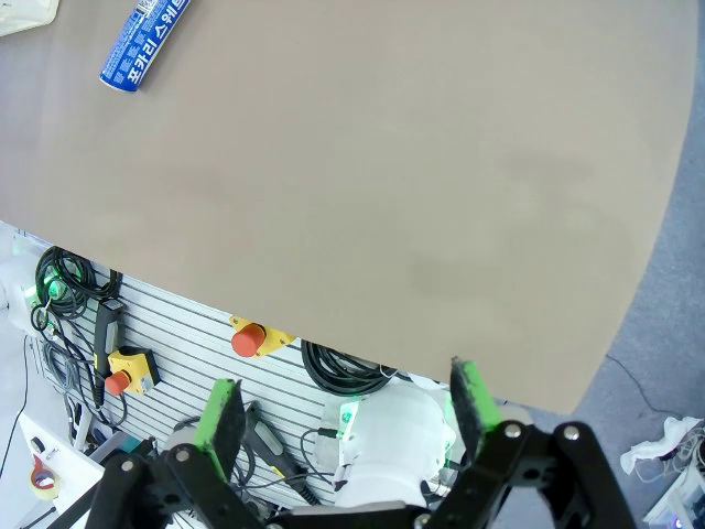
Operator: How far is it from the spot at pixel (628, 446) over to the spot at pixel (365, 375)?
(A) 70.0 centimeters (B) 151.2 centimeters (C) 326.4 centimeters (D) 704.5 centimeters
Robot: B
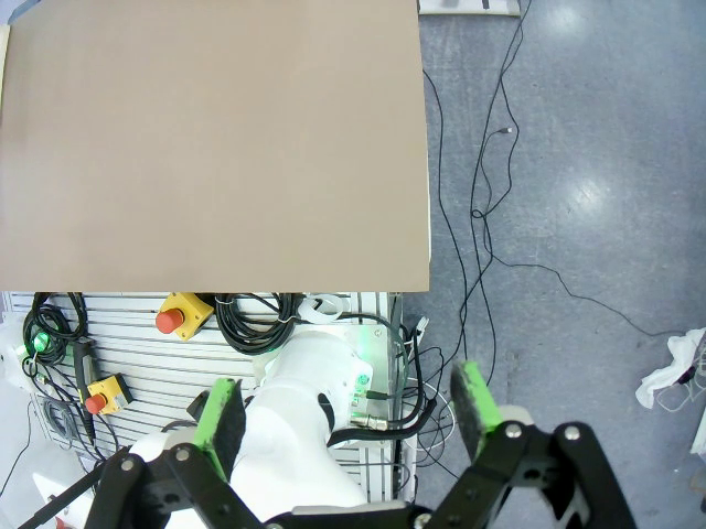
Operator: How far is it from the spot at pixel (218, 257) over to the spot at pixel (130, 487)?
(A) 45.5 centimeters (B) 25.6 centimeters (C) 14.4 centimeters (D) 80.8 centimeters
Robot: A
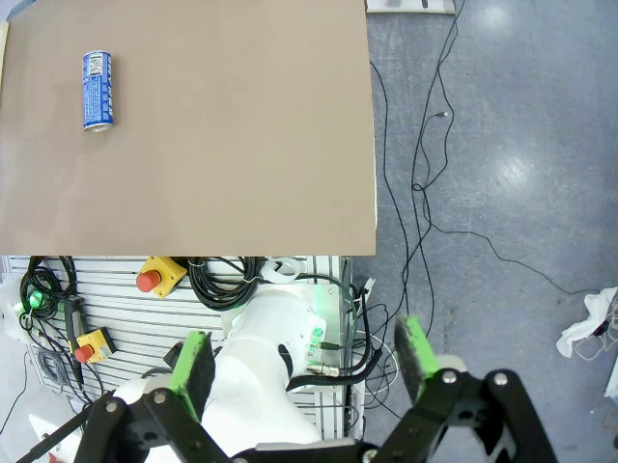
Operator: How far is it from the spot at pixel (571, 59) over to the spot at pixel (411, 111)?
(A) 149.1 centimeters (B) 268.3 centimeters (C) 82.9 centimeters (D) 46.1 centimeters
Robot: C
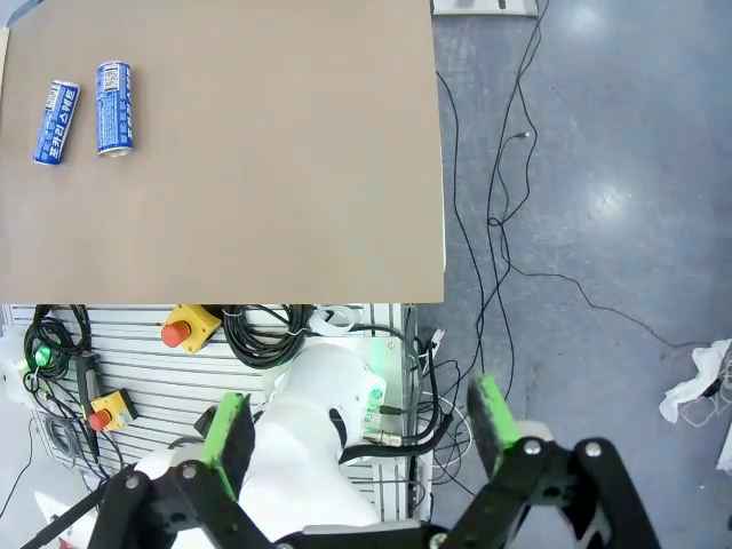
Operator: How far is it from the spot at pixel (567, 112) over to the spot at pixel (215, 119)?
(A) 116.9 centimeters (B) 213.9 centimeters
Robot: A
